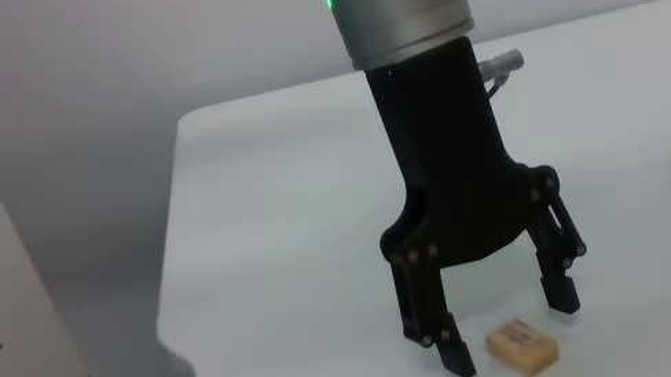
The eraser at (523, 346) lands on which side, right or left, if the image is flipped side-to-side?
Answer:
left
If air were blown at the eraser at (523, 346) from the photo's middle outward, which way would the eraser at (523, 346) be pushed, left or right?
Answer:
right
